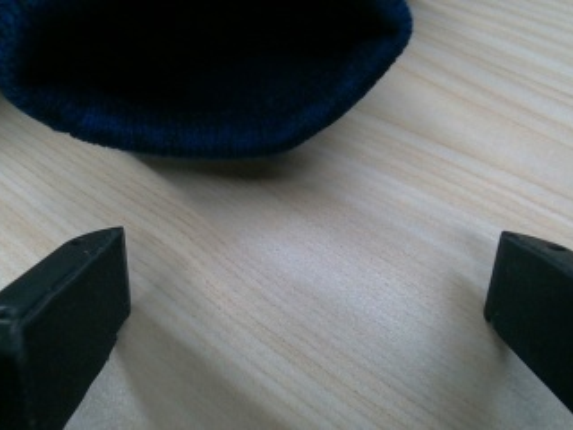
How distant is pixel (480, 99) from pixel (493, 212) in centimeters?
=> 4.4 centimetres.
Please compare pixel (480, 99) and pixel (256, 386) and say which is nearer to the camera.
=> Pixel (256, 386).
At what distance from the camera does pixel (511, 226) appear in centimeters?
=> 11.5 centimetres.
please estimate depth for pixel (248, 275)
Report lengths in centimeters.
=> 10.5 centimetres.
What distance is pixel (432, 275) from the camera at in centimeters?
=> 10.7 centimetres.
